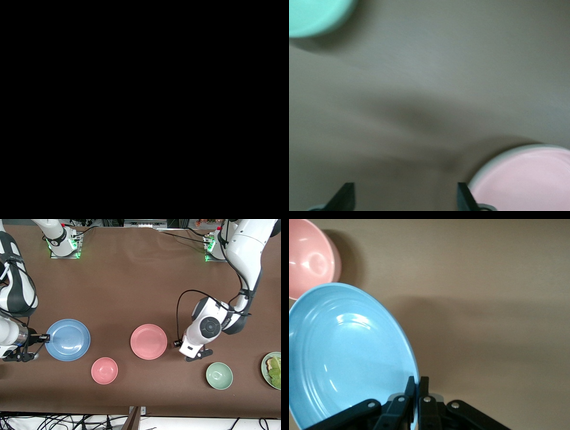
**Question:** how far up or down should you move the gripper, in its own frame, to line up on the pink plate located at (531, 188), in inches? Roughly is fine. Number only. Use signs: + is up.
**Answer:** -2

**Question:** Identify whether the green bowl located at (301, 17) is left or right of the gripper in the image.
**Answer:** left

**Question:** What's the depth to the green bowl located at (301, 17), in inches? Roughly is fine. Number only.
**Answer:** 8

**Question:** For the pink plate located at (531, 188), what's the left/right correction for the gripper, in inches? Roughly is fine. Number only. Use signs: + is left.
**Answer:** -7

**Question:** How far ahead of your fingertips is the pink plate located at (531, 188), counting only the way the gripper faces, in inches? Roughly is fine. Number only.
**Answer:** 4

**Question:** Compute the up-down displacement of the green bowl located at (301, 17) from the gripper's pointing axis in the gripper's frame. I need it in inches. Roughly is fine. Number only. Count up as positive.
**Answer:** +7

